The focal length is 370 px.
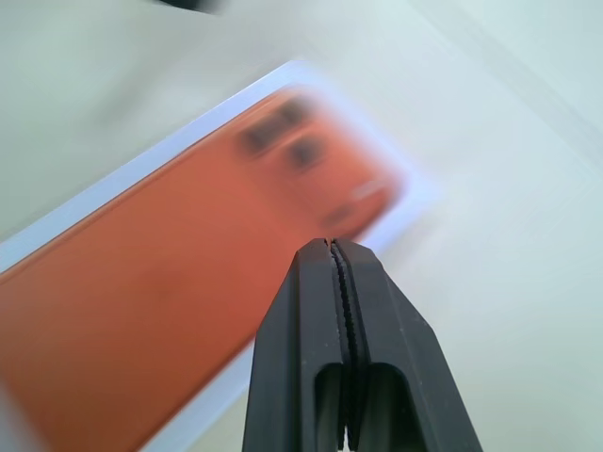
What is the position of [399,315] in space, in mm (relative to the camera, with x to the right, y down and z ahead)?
(19, 16, 67)

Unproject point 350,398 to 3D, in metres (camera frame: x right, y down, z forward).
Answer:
(0.009, 0.029, 0.063)

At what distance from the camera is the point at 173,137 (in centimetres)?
17.7

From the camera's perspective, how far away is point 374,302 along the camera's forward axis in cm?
6.8

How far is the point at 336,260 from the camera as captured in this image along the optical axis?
0.082 metres

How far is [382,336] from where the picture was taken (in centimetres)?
6.2

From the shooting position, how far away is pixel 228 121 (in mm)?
179

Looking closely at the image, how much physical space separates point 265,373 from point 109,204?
121 millimetres

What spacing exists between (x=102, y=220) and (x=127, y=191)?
16 mm

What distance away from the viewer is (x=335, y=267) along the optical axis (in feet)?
0.260

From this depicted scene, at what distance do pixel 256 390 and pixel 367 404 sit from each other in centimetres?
1.9

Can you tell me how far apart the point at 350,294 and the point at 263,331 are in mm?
18

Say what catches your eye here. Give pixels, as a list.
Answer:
- lid [141,310]

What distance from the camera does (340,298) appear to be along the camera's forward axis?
72 millimetres

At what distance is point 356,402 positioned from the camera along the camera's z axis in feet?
0.206
